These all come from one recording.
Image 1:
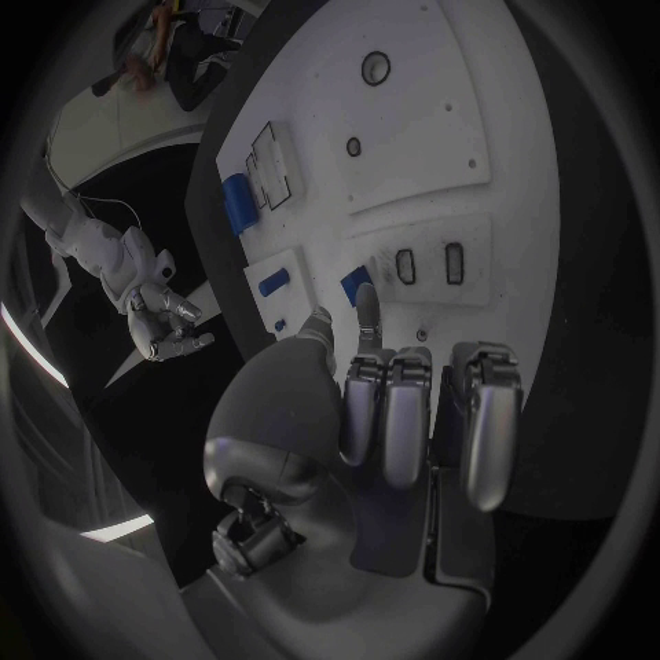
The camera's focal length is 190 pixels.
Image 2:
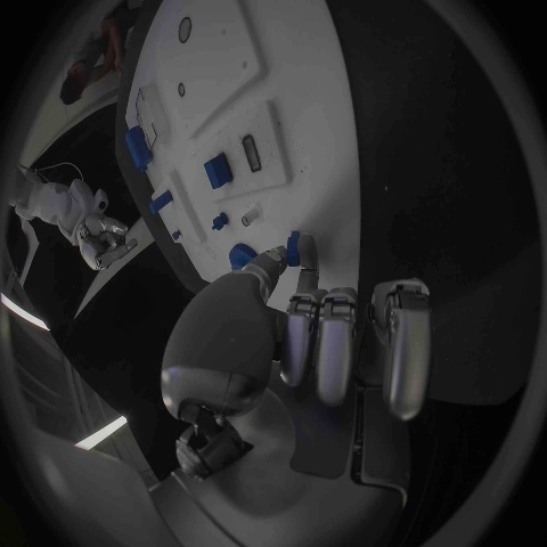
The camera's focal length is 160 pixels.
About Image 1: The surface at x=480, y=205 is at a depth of 8.8 cm.
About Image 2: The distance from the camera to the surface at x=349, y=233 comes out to 11.4 cm.
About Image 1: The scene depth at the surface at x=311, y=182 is 15.9 cm.
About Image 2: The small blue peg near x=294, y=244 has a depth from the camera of 12.9 cm.
